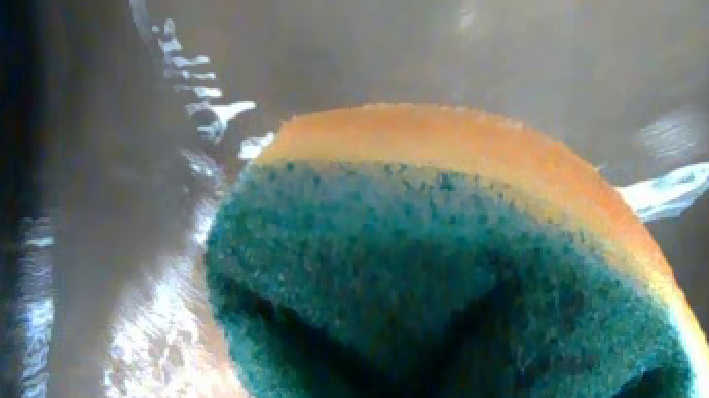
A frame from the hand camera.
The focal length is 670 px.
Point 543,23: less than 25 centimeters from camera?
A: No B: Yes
B
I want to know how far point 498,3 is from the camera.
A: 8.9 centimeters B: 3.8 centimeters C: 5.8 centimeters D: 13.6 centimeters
D
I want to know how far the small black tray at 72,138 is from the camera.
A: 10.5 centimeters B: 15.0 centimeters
B
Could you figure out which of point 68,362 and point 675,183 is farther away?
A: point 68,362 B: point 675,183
A
